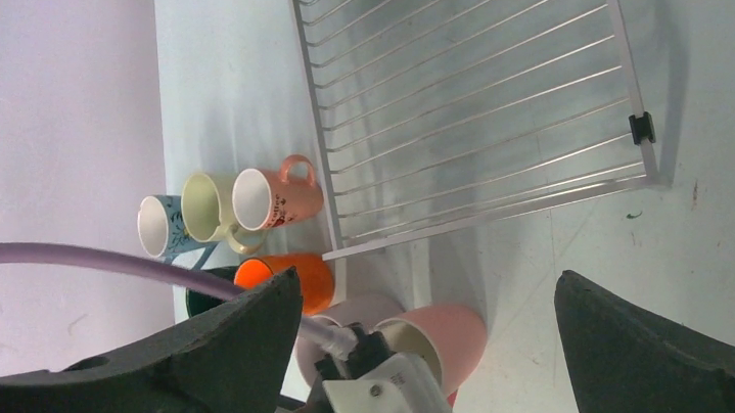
**Question:** Nudge the pink cup at (x=439, y=330) a little leftward in the picture: are the orange cup at (x=258, y=268) and the pink cup at (x=439, y=330) then further apart or closer together? Format: JSON
**Answer:** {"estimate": "closer together"}

**Question:** Which side of the handle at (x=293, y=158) needs a block so the pink cup at (x=439, y=330) can't slide sideways into it, left or right, from the camera's view? Format: JSON
**Answer:** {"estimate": "right"}

